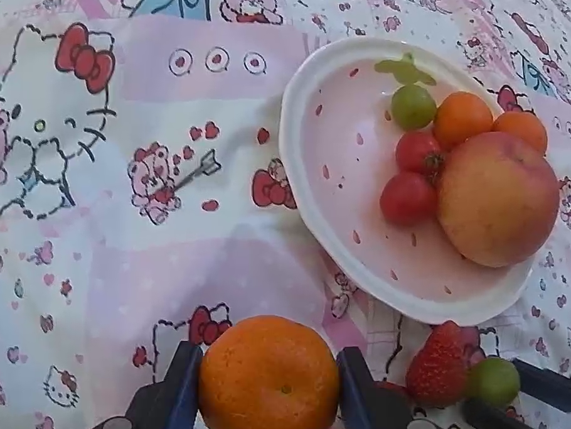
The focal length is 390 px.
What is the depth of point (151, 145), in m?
0.203
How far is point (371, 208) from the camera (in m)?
0.224
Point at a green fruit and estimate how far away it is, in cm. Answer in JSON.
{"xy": [493, 380], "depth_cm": 17.9}
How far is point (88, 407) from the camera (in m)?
0.152
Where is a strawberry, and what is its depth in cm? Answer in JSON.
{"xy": [438, 371], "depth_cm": 17.4}
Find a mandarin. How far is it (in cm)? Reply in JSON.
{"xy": [270, 374], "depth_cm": 9.9}
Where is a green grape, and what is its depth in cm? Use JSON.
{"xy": [413, 107], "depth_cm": 22.8}
